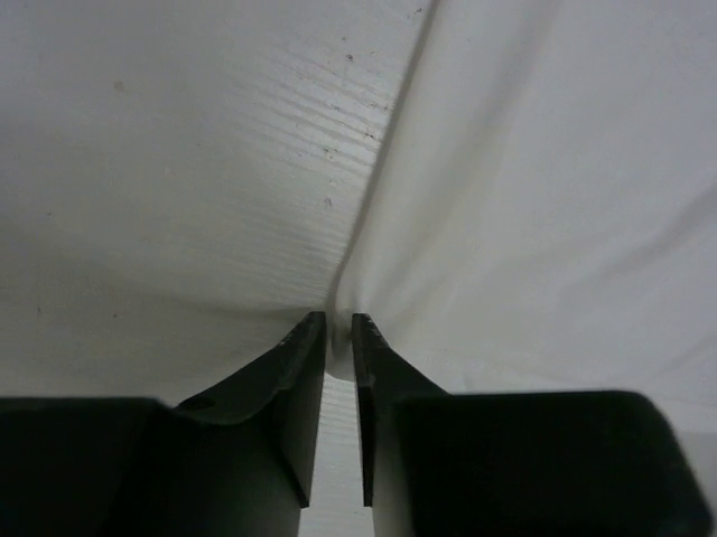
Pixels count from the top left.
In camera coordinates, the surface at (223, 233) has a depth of 5 inches.
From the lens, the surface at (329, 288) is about 6 inches away.
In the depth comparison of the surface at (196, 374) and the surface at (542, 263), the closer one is the surface at (196, 374).
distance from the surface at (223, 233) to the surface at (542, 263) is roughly 5 inches
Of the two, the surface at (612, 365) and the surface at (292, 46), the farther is the surface at (612, 365).
